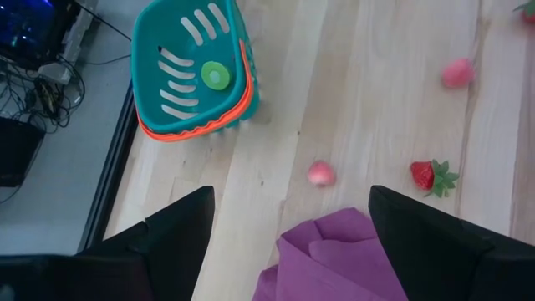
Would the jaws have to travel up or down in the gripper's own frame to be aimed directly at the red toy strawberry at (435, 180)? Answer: down
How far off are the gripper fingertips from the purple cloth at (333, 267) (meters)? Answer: around 0.178 m
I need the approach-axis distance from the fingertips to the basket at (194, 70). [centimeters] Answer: around 38.2 cm
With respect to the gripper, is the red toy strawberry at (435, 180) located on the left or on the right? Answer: right
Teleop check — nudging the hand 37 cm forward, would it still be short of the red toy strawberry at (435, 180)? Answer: no
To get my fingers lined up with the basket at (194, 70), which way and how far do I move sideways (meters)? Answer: left 0.139 m
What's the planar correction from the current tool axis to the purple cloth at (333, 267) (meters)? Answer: right 0.050 m, then down 0.134 m
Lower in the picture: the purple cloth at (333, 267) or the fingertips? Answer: the purple cloth at (333, 267)
